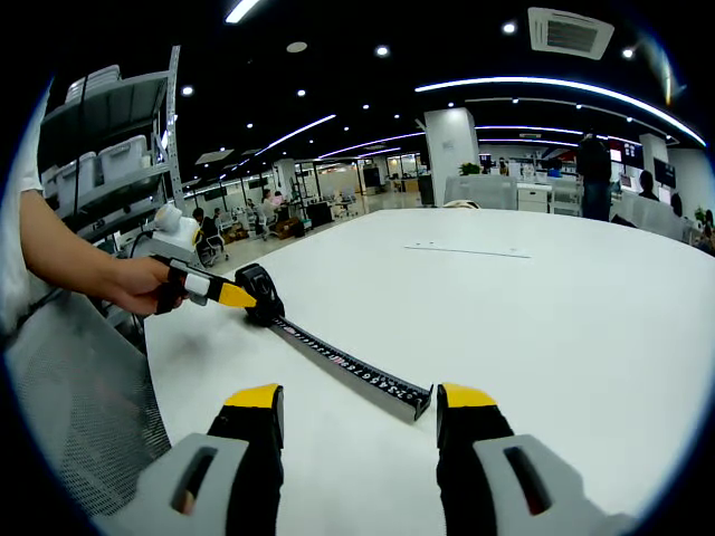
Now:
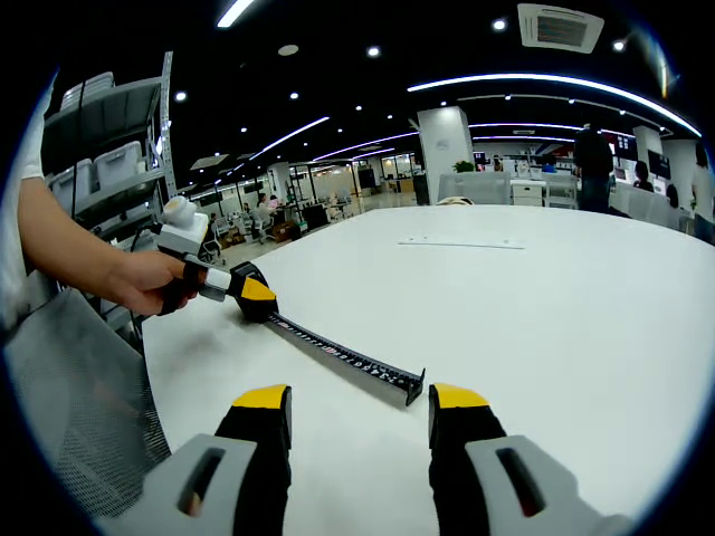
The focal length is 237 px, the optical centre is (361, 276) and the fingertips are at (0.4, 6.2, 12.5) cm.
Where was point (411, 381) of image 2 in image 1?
[419, 396]
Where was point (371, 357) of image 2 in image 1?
[379, 369]
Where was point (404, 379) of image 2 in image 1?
[413, 393]
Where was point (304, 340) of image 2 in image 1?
[311, 347]
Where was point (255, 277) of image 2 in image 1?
[261, 280]
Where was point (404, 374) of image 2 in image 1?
[413, 388]
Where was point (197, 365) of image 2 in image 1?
[200, 364]
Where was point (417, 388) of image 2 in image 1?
[425, 402]
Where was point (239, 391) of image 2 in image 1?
[231, 390]
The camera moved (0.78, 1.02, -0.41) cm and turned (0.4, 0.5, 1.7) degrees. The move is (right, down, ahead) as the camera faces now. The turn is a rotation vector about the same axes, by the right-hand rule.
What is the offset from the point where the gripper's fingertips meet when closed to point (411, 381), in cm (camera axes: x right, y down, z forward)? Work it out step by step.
Same point in image 1: (419, 396)
Lens distortion: too large to triangulate
Estimated depth ≈ 17.1 cm
Right of the camera ≈ 3.9 cm
Down from the camera ≈ 8.3 cm
Offset = (right, down, depth) - fingertips = (3.9, 8.3, 17.1) - (0.4, 6.2, 12.5) = (3.5, 2.1, 4.6) cm
Between the fingers? no
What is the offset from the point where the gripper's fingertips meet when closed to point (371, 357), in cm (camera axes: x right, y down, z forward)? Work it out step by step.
Same point in image 1: (379, 369)
Lens distortion: too large to triangulate
Estimated depth ≈ 22.8 cm
Right of the camera ≈ 1.0 cm
Down from the camera ≈ 8.1 cm
Offset = (right, down, depth) - fingertips = (1.0, 8.1, 22.8) - (0.4, 6.2, 12.5) = (0.6, 1.9, 10.3) cm
Between the fingers? no
